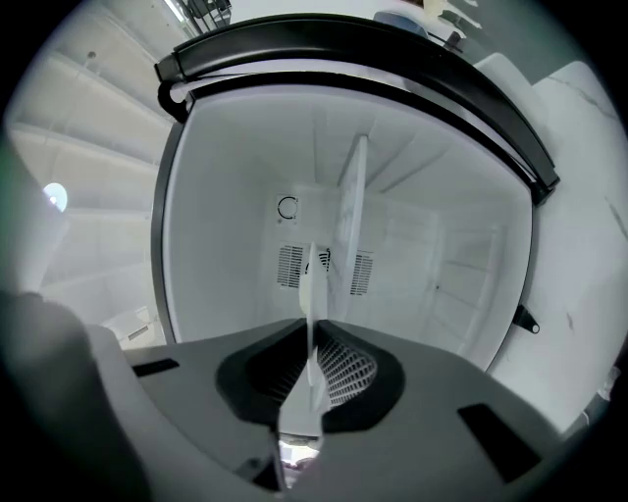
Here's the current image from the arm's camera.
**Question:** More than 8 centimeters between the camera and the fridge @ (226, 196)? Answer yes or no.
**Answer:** Yes

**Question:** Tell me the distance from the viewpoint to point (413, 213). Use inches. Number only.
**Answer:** 11.4

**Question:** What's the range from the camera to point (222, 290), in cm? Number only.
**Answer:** 17.9

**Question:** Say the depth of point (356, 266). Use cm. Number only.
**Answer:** 30.8

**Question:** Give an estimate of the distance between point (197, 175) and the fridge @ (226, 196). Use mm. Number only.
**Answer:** 51

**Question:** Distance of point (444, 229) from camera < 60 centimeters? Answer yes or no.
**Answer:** Yes

